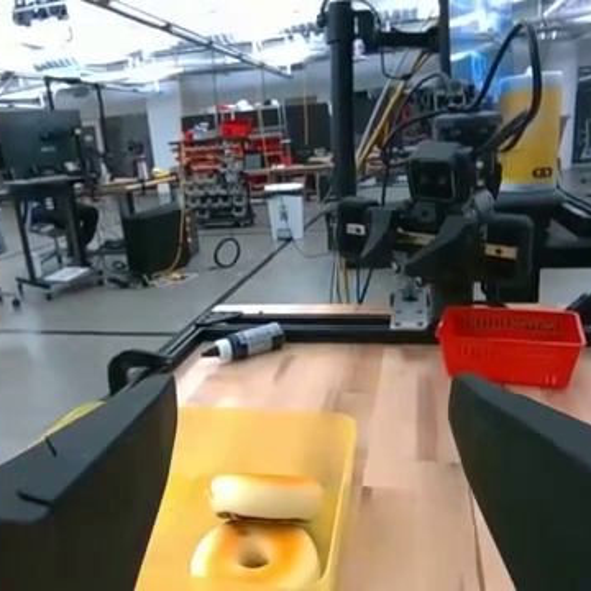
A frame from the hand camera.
**whats the distance gripper tips -> the orange doughnut at x=248, y=494**
27.1 centimetres.

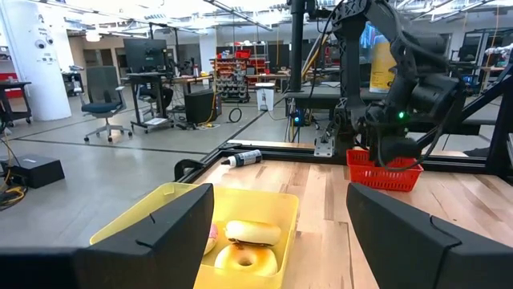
**whats the distance gripper tips -> the yellow bin at x=255, y=205**
35.9 centimetres.

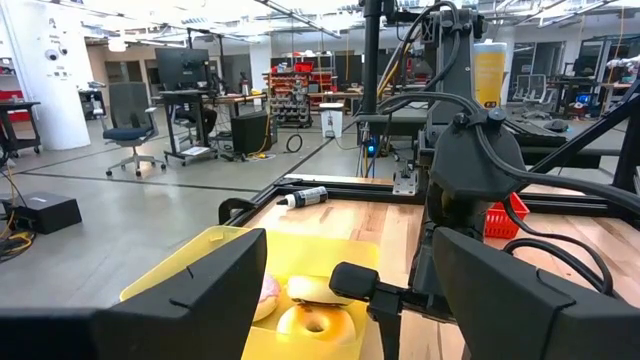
**whats the distance gripper tips -> the yellow bin at x=301, y=255**
37.0 centimetres.

